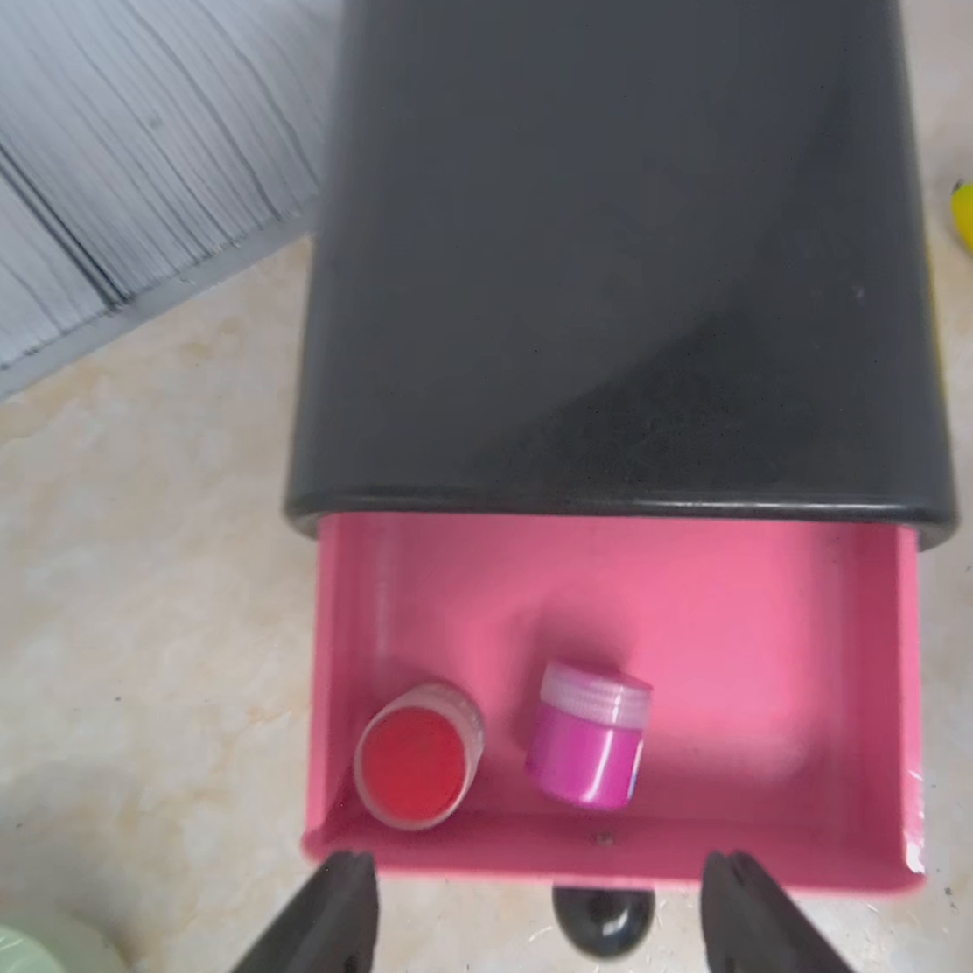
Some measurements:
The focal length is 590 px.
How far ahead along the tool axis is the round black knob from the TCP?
Roughly 3.9 centimeters.
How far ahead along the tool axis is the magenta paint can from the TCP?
Roughly 6.2 centimeters.
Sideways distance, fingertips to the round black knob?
Something like 2.4 centimeters right.
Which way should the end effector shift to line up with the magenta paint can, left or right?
For the magenta paint can, it's right.
